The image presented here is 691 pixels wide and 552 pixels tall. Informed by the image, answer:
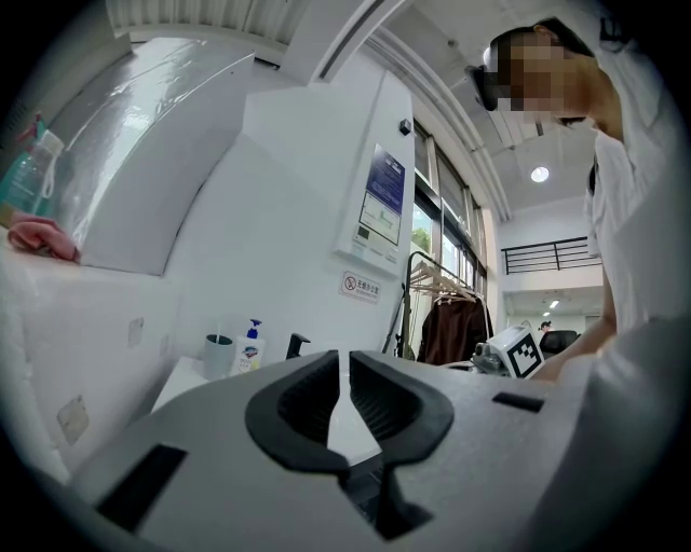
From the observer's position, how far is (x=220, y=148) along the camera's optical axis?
17.20 inches

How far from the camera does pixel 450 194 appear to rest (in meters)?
2.90

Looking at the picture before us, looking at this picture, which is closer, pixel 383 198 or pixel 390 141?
pixel 383 198

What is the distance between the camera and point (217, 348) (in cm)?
35.2

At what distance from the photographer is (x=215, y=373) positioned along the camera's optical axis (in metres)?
0.34

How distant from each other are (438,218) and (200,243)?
2.45m

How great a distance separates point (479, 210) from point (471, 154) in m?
1.84

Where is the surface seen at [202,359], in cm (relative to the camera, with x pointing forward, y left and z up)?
(42.0, 48.5, -29.8)

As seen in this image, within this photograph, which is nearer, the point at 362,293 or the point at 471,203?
the point at 362,293

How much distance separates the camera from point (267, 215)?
59.2 centimetres

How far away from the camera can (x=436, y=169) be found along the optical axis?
7.357 feet

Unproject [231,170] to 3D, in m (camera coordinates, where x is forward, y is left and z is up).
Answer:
(0.511, 0.442, 0.411)

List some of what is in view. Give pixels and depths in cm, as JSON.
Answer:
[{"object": "dark garment", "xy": [455, 328], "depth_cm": 115.8}, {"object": "clothes rack", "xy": [432, 284], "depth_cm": 114.1}]

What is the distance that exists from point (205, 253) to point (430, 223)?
241.4 cm

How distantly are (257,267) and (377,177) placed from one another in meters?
0.85

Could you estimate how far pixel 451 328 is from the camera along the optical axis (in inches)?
46.72

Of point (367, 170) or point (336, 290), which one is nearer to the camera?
point (336, 290)

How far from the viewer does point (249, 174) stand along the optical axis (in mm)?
553
